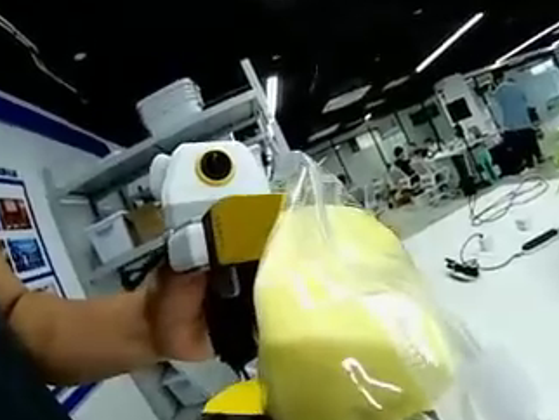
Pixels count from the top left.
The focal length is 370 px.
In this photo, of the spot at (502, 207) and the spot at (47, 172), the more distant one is the spot at (47, 172).
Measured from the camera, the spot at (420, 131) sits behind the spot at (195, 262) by 5.275 meters.
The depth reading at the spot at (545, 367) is 0.380 meters.
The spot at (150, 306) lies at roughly 0.255 meters from the camera.
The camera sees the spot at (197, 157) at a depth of 0.246 meters.
